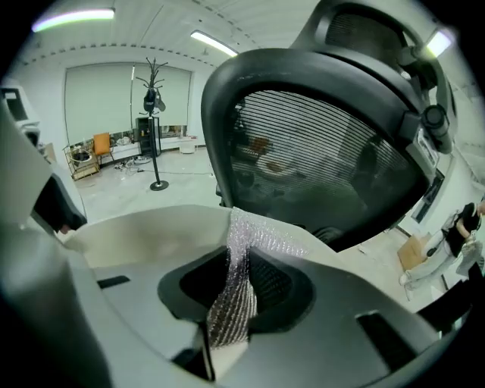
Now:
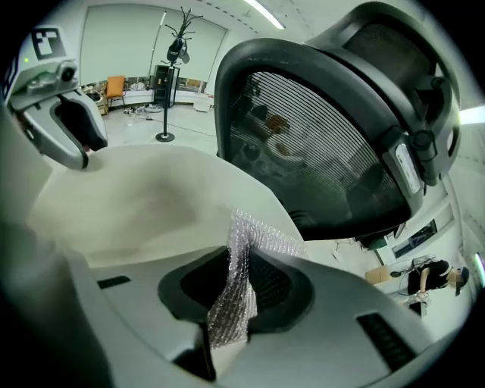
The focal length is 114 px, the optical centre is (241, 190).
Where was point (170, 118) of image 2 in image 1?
[160, 166]
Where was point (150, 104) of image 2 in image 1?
[138, 157]
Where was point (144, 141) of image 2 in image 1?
[139, 193]
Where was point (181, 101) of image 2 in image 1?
[167, 148]
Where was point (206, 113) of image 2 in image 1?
[193, 154]
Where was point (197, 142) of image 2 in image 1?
[191, 184]
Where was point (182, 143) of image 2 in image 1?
[177, 188]
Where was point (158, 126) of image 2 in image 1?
[151, 176]
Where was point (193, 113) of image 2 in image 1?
[181, 156]
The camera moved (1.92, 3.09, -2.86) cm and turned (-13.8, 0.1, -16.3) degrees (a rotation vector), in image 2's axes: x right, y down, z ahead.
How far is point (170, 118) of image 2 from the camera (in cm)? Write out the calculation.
In image 1: (160, 166)
Lens distortion: too large to triangulate
Estimated depth ≈ 193.9 cm
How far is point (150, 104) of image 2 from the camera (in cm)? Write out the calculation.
In image 1: (138, 157)
Lens distortion: too large to triangulate
Estimated depth ≈ 191.4 cm
